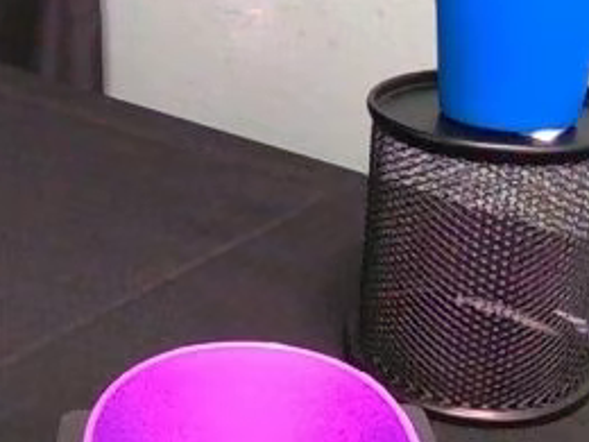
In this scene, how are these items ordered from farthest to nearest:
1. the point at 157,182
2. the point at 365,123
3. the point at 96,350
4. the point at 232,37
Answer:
the point at 232,37, the point at 365,123, the point at 157,182, the point at 96,350

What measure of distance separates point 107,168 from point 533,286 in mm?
285

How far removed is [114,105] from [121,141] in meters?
0.076

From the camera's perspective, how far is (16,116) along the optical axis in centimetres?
58.7

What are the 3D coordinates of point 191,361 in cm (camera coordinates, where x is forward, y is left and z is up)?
(16.2, 1.9, -2.5)

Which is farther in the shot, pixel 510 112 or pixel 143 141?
pixel 143 141

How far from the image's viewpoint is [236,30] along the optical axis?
927 mm

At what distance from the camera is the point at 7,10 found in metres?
0.954

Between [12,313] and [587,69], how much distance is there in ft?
0.767

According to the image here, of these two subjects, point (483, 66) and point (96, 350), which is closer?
point (483, 66)

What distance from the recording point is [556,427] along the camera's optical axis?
31.5 cm

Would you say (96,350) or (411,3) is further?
(411,3)

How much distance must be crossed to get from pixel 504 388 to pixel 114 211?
22.3 centimetres

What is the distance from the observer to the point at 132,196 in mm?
471

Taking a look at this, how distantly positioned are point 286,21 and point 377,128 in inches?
23.78

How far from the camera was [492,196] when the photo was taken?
280 millimetres

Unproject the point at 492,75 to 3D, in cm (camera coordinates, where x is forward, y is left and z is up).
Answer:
(28.3, -6.0, 4.5)

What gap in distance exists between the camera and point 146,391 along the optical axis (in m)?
0.159

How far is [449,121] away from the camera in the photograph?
11.68 inches

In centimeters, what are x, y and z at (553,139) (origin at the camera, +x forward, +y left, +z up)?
(28.5, -7.9, 2.6)

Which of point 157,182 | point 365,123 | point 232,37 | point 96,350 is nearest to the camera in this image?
point 96,350

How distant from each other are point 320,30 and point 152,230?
0.471m

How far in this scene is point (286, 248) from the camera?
42.7 centimetres
